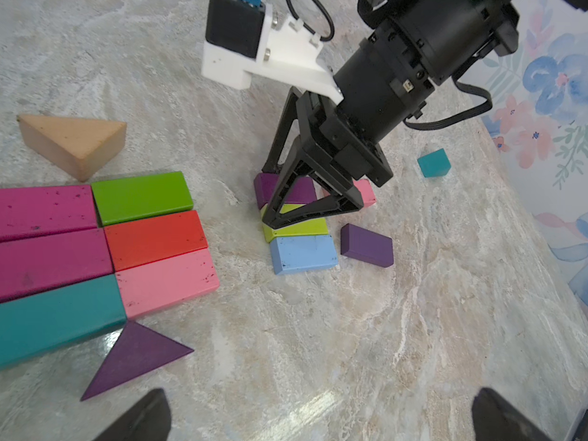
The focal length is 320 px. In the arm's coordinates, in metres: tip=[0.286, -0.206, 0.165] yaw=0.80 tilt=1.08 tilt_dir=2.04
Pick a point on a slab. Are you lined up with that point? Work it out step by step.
Slab: at (38, 266)
Going straight down, the gripper lands at: (202, 407)
Offset right in the image: about -0.107 m
Offset up in the image: about 0.065 m
Image right, in the arm's axes = (cos(yaw), sin(yaw)) = (cos(0.80), sin(0.80)) = (0.697, 0.717)
Image up, in the arm's axes = (-sin(yaw), cos(yaw)) = (-0.717, 0.697)
Move = offset right * image right + offset up * image up = -0.107 * (0.697, 0.717) + 0.065 * (-0.717, 0.697) = (-0.121, -0.031) m
New position = tip + move = (0.286, -0.206) + (-0.121, -0.031) = (0.165, -0.237) m
Distance to move = sqrt((-0.121)^2 + (-0.031)^2) = 0.125 m
Lined up (within 0.02 m)? 0.125 >= 0.02, so no
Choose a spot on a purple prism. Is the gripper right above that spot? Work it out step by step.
Purple prism: at (134, 359)
Going straight down, the gripper lands at: (202, 407)
Offset right in the image: about -0.048 m
Offset up in the image: about 0.020 m
Image right, in the arm's axes = (cos(yaw), sin(yaw)) = (cos(0.80), sin(0.80)) = (0.697, 0.717)
Image up, in the arm's axes = (-sin(yaw), cos(yaw)) = (-0.717, 0.697)
Move = offset right * image right + offset up * image up = -0.048 * (0.697, 0.717) + 0.020 * (-0.717, 0.697) = (-0.048, -0.020) m
New position = tip + move = (0.286, -0.206) + (-0.048, -0.020) = (0.238, -0.226) m
Distance to move = sqrt((-0.048)^2 + (-0.020)^2) = 0.052 m
Lined up (within 0.02 m)? 0.052 >= 0.02, so no
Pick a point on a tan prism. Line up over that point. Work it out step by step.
Tan prism: at (73, 143)
Going straight down, the gripper lands at: (202, 407)
Offset right in the image: about -0.112 m
Offset up in the image: about 0.135 m
Image right, in the arm's axes = (cos(yaw), sin(yaw)) = (cos(0.80), sin(0.80)) = (0.697, 0.717)
Image up, in the arm's axes = (-sin(yaw), cos(yaw)) = (-0.717, 0.697)
Move = offset right * image right + offset up * image up = -0.112 * (0.697, 0.717) + 0.135 * (-0.717, 0.697) = (-0.175, 0.014) m
New position = tip + move = (0.286, -0.206) + (-0.175, 0.014) = (0.111, -0.192) m
Distance to move = sqrt((-0.175)^2 + 0.014^2) = 0.176 m
Lined up to begin with (within 0.02 m)? 0.176 >= 0.02, so no
